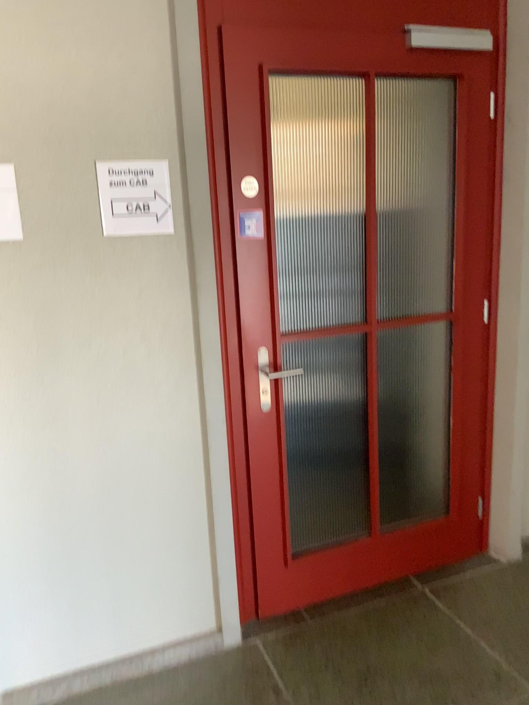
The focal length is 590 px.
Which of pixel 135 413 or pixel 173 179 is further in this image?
pixel 135 413

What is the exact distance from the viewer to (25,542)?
1.85m

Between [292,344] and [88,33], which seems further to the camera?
[292,344]

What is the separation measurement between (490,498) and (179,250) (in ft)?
5.76

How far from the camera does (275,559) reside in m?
2.26

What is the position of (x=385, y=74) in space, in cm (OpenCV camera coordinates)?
(43, -95, 205)

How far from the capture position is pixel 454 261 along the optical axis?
8.00 ft

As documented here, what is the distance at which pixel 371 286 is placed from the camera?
221 cm

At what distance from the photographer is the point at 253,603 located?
89.3 inches

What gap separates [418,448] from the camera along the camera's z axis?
2693 millimetres

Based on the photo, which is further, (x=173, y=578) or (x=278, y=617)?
(x=278, y=617)

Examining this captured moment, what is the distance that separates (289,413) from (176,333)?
1.80ft

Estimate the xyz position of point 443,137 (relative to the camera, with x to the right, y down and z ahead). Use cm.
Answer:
(70, -80, 227)

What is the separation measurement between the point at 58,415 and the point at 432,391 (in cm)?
168

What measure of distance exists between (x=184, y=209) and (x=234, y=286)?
0.34m

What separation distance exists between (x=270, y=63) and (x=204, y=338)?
3.01 ft

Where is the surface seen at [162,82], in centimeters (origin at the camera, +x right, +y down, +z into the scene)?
(-30, -78, 174)

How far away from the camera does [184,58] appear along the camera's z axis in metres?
1.72

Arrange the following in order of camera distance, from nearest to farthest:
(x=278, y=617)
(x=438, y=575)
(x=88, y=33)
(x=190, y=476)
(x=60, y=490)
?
(x=88, y=33) < (x=60, y=490) < (x=190, y=476) < (x=278, y=617) < (x=438, y=575)

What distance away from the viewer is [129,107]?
1720 mm

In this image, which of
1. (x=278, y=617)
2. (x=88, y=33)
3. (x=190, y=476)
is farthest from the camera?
(x=278, y=617)

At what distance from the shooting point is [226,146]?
6.25 feet

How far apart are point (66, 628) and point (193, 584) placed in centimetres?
44
